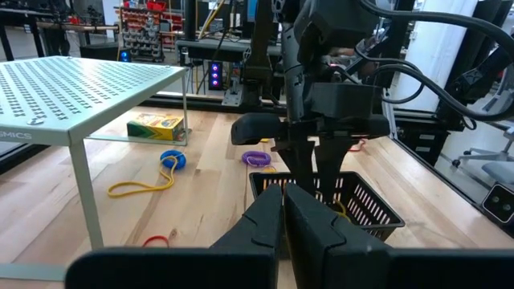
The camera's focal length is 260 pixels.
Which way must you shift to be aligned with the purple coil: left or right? Left
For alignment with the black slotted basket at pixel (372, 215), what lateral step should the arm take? Right by 12.9 cm
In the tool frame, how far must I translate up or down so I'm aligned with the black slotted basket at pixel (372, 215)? Down by 13.4 cm
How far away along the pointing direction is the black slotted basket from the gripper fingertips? 17.7 cm
